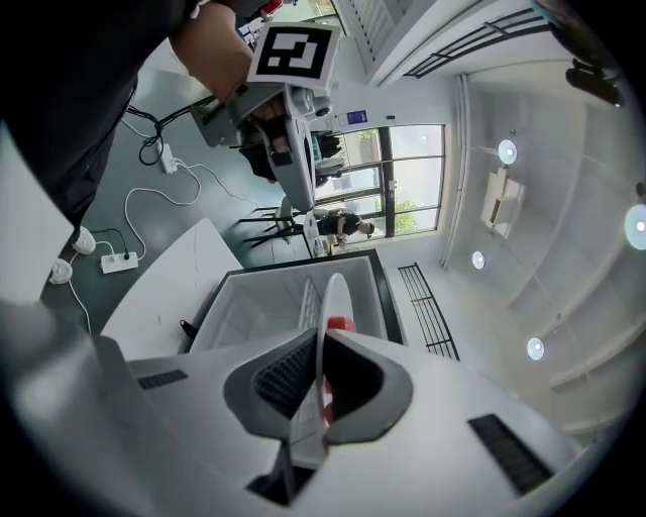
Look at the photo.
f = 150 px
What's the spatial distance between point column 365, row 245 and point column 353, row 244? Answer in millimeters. around 409 millimeters
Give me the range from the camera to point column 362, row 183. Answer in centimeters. around 405.0 centimeters
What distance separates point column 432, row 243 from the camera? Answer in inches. around 178.7 inches
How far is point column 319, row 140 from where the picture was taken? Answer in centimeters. around 318.7 centimeters
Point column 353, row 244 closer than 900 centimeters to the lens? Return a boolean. true
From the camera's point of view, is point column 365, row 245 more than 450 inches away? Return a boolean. false
